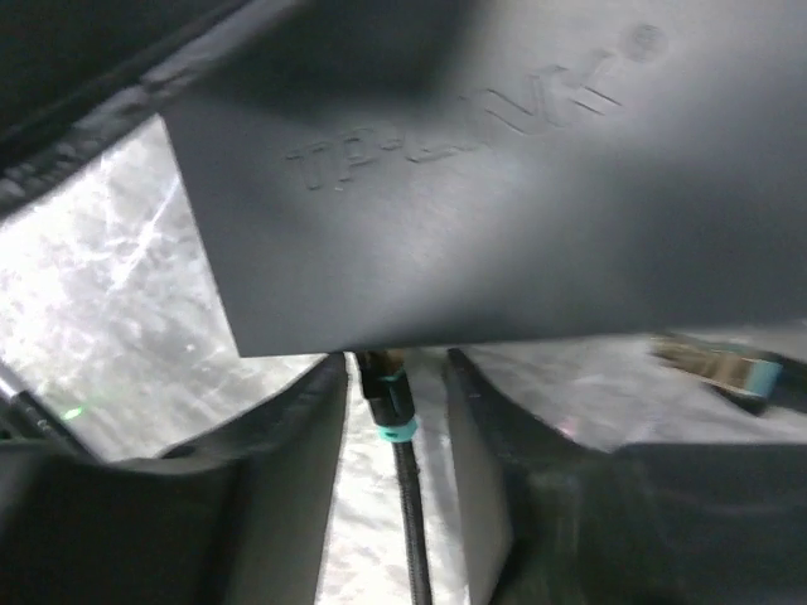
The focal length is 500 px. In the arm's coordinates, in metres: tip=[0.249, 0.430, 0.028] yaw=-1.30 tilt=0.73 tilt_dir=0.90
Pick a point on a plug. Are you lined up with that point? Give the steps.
Plug: at (385, 397)
Spot straight below the gripper: (395, 361)
Error right in the picture ≈ 0.001 m
Error up in the picture ≈ -0.009 m
Picture right, in the arm's axes = (cos(yaw), sin(yaw)) = (cos(-1.30), sin(-1.30)) = (0.267, -0.964)
Picture up, in the arm's axes = (-sin(yaw), cos(yaw)) = (0.964, 0.267)
Move = error right × picture right + error up × picture up = 0.001 × (0.267, -0.964) + (-0.009) × (0.964, 0.267) = (-0.008, -0.003) m
Target = tip + move = (0.249, 0.430) + (-0.008, -0.003) = (0.241, 0.427) m
Distance to move = √((-0.008)² + (-0.003)²) = 0.009 m
Lined up (within 0.02 m)? 0.009 < 0.02, so yes
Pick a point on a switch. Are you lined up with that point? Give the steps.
Switch: at (416, 189)
Spot straight below the gripper: (395, 361)
Error right in the picture ≈ 0.017 m
Error up in the picture ≈ 0.052 m
Picture right, in the arm's axes = (cos(yaw), sin(yaw)) = (cos(-1.30), sin(-1.30)) = (0.267, -0.964)
Picture up, in the arm's axes = (-sin(yaw), cos(yaw)) = (0.964, 0.267)
Move = error right × picture right + error up × picture up = 0.017 × (0.267, -0.964) + 0.052 × (0.964, 0.267) = (0.055, -0.003) m
Target = tip + move = (0.249, 0.430) + (0.055, -0.003) = (0.304, 0.427) m
Distance to move = √(0.055² + (-0.003)²) = 0.055 m
Lined up (within 0.02 m)? 0.055 ≥ 0.02, so no
